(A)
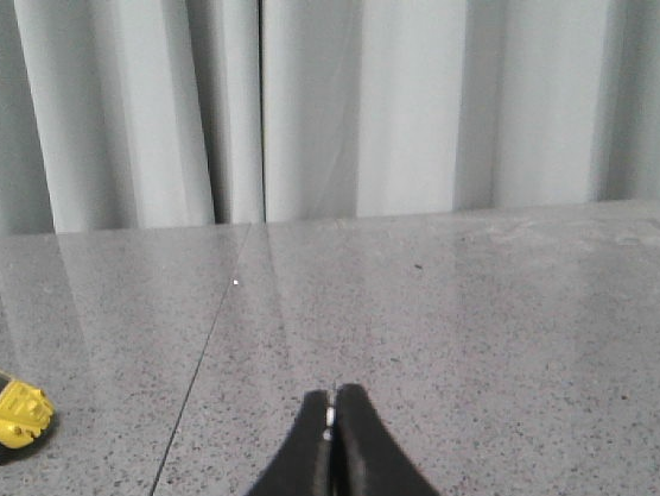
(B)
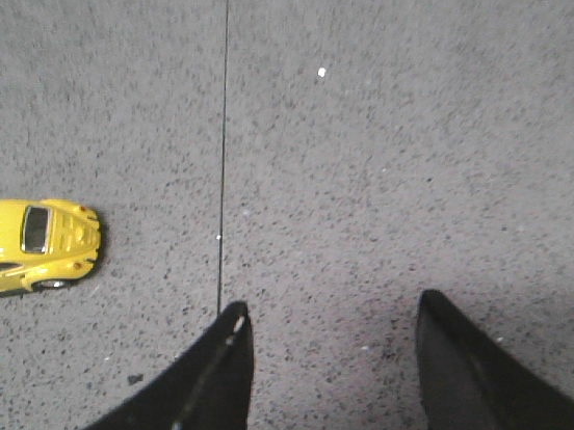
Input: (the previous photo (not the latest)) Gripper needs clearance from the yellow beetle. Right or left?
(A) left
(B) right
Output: B
